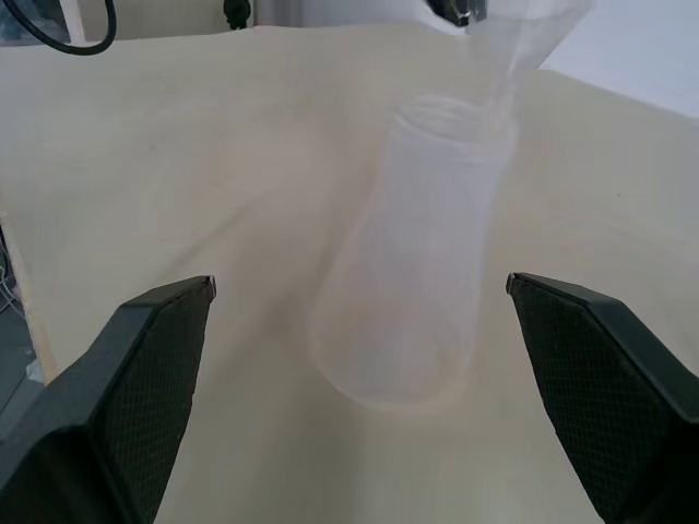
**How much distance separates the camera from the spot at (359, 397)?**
173 mm

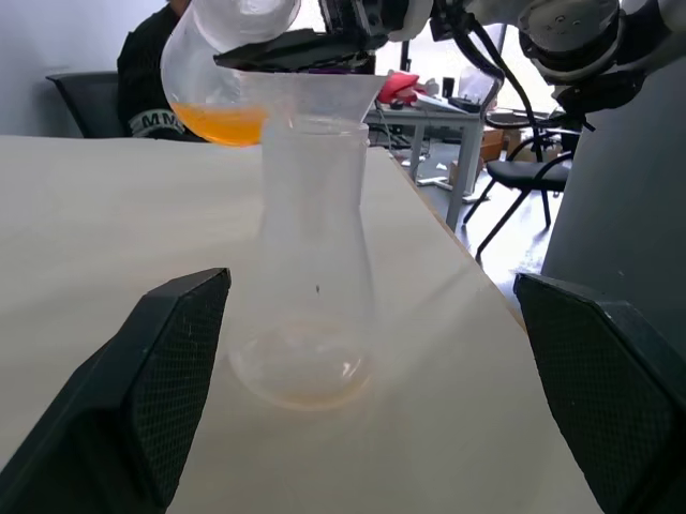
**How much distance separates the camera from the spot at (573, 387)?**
76 mm

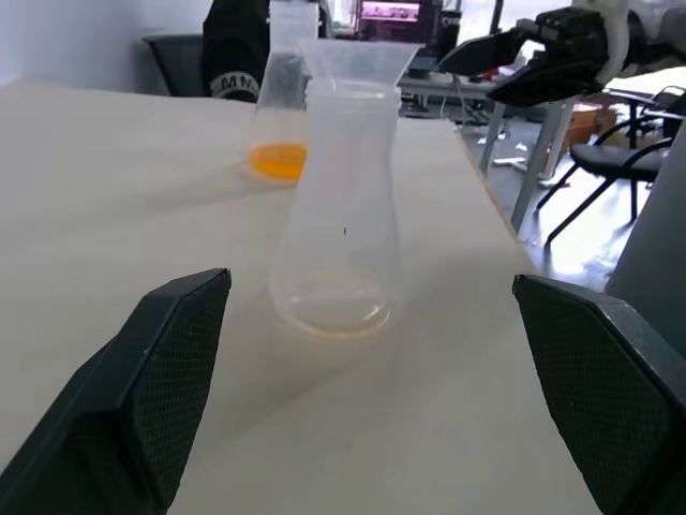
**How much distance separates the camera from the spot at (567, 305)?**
79 mm

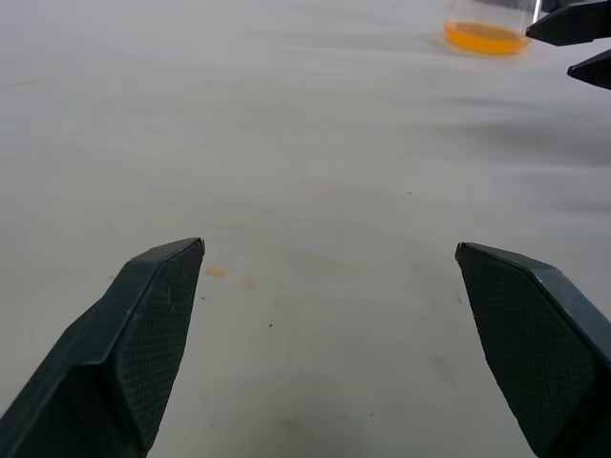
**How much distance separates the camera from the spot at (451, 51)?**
372 mm

